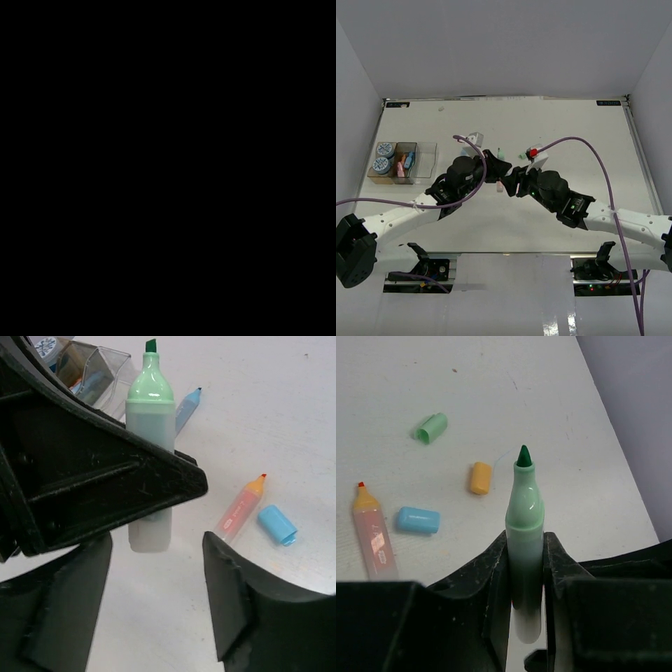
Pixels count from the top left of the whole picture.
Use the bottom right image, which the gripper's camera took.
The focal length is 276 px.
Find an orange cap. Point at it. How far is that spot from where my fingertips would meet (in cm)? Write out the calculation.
Where the fingertips would meet: at (529, 537), depth ~ 14.9 cm
Orange cap: at (480, 478), depth ~ 34.8 cm
Forward = object depth - fingertip depth = 34.8 - 14.9 = 19.9 cm
Right of the fingertips ~ -6.9 cm
Down from the fingertips ~ -5.2 cm
Distance = sqrt(forward**2 + right**2 + down**2) = sqrt(19.9**2 + (-6.9)**2 + (-5.2)**2) = 21.7 cm
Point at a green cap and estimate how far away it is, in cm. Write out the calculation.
Position in the image: (430, 427)
Edges: (419, 440), (445, 416)
Span in the image = sqrt((445 - 419)**2 + (440 - 416)**2) = 35 px
True span ~ 4.3 cm
Depth = focal length * true span / span in the image = 276 * 4.3 / 35 = 33.9 cm
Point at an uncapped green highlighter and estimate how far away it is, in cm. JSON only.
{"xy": [523, 519], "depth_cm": 9.8}
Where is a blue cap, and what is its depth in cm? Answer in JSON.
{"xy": [417, 519], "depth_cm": 28.2}
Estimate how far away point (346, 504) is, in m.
0.259
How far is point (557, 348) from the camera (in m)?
0.599
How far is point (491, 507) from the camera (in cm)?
36.7
